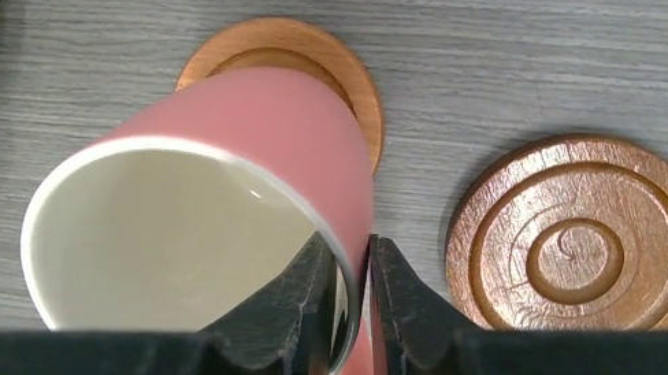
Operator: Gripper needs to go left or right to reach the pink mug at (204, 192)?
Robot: left
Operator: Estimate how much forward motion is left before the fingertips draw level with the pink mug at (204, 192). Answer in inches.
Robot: about 1.3 in
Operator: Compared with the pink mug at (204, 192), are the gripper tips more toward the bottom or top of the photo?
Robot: bottom
